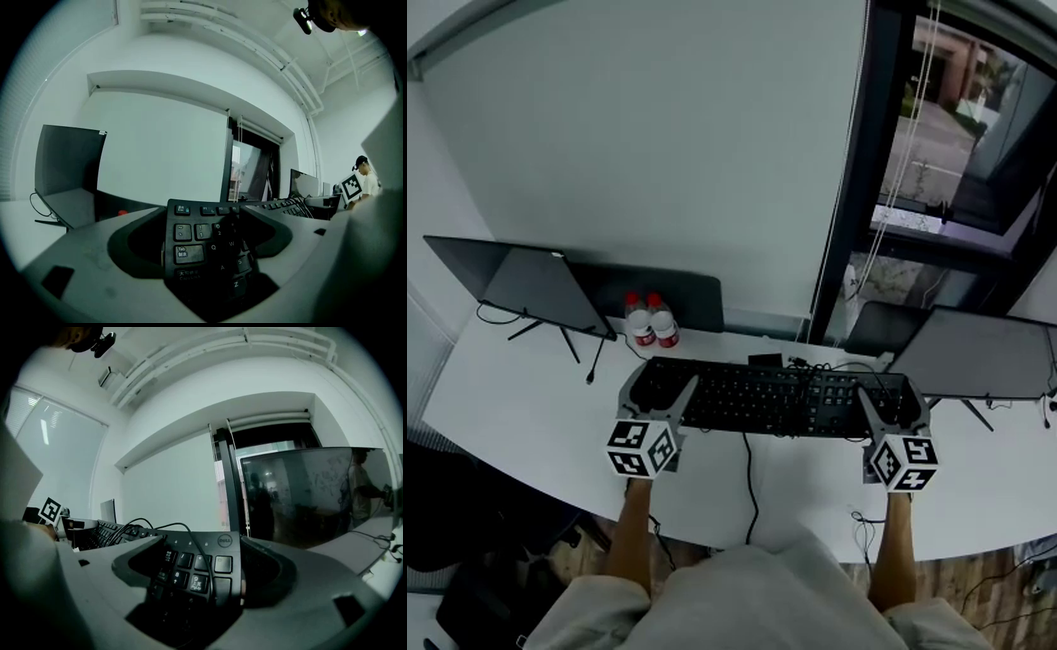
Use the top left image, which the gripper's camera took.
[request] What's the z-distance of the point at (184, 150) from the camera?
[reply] 23.1 in
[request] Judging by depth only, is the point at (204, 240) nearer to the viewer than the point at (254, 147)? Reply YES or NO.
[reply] YES
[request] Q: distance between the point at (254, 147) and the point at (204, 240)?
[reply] 45.7 in
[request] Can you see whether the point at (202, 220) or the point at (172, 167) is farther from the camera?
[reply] the point at (172, 167)
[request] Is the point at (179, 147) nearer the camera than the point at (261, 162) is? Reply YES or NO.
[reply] YES
